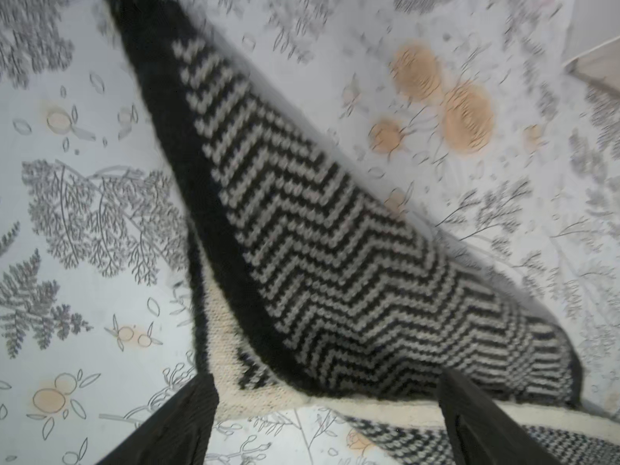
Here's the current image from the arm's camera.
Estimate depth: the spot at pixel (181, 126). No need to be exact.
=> 12 centimetres.
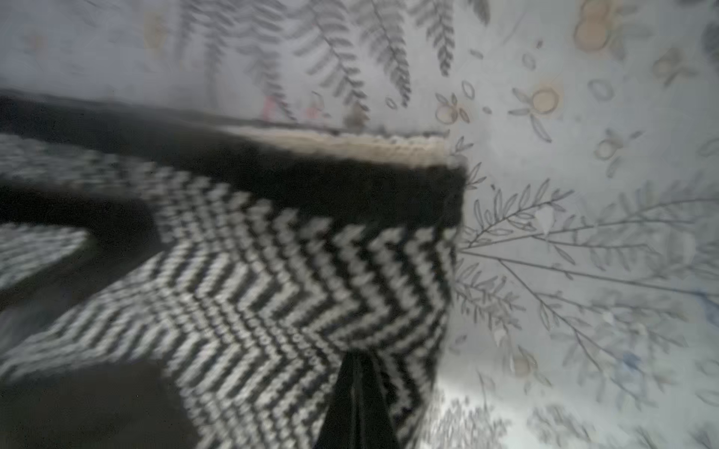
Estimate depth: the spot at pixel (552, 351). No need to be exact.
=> 10 centimetres.
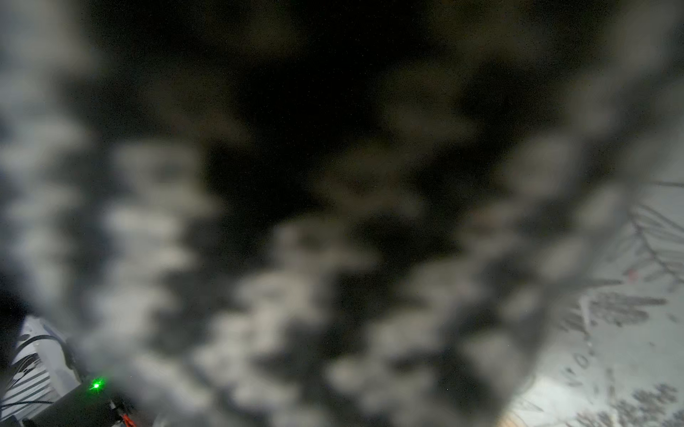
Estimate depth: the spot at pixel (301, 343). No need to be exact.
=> 8 centimetres.
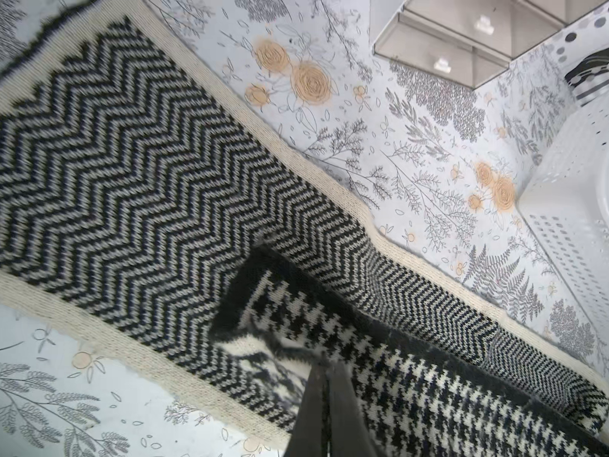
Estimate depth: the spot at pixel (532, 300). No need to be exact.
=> 32 centimetres.
